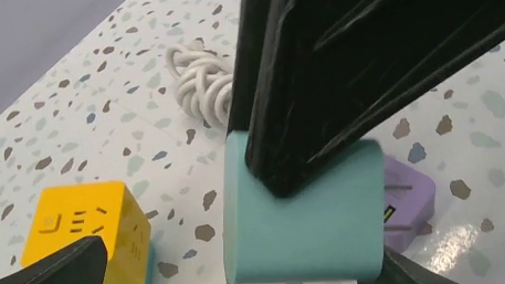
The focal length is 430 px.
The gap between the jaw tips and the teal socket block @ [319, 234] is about 5 centimetres.
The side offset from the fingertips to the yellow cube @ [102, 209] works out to 9 centimetres to the left.
